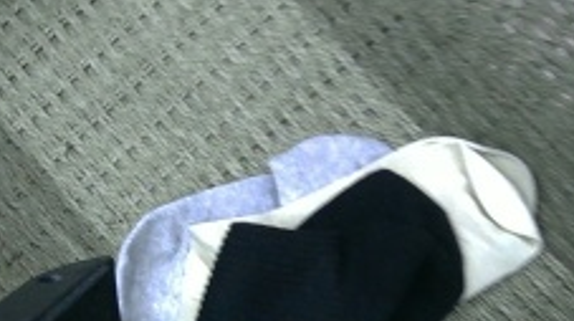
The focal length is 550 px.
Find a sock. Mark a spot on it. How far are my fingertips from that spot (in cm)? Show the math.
Where the fingertips would meet: at (376, 274), depth ~ 11.2 cm
Sock: at (312, 286), depth ~ 23.3 cm
Forward = object depth - fingertip depth = 23.3 - 11.2 = 12.1 cm
Right of the fingertips ~ -1.7 cm
Down from the fingertips ~ 1.2 cm
Straight-line distance = sqrt(forward**2 + right**2 + down**2) = sqrt(12.1**2 + (-1.7)**2 + 1.2**2) = 12.3 cm
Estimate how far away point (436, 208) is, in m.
0.26
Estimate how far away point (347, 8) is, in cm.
29.9
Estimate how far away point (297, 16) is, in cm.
30.0
